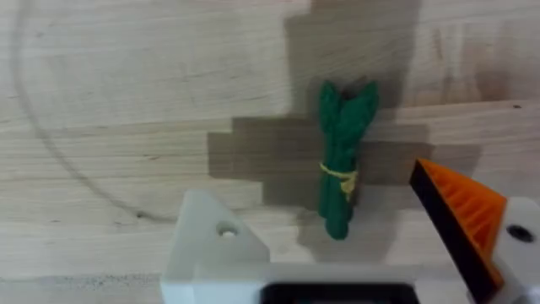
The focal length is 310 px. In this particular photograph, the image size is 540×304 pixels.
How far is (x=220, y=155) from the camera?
0.690 feet

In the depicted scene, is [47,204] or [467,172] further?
[47,204]

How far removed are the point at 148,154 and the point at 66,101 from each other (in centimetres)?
5.9

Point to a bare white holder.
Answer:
[215, 241]

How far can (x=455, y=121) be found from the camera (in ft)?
0.636

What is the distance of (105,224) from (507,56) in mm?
295

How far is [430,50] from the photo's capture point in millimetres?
175

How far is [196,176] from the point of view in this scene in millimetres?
218

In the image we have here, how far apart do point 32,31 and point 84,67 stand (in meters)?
0.032

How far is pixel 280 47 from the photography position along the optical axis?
0.580ft

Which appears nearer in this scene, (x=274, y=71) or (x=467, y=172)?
(x=274, y=71)

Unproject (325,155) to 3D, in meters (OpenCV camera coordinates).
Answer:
(0.037, 0.000, 0.197)

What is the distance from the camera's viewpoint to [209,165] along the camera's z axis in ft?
0.703

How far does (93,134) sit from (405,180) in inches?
8.49

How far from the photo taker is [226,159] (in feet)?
0.694

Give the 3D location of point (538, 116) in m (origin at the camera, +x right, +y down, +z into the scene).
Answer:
(0.168, -0.024, 0.190)

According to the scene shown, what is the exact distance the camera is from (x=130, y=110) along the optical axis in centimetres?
19.7

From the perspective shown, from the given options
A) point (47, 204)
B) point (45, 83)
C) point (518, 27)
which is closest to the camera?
point (518, 27)
